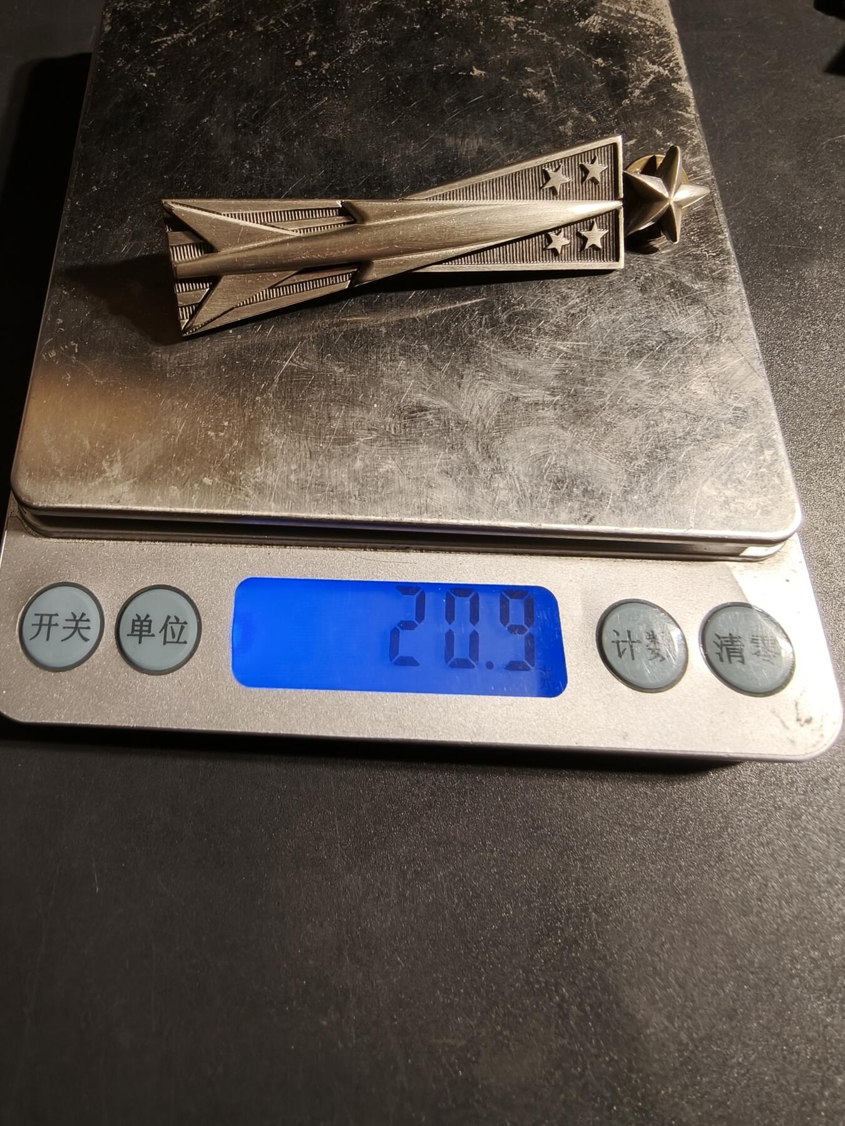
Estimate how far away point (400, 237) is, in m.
0.101
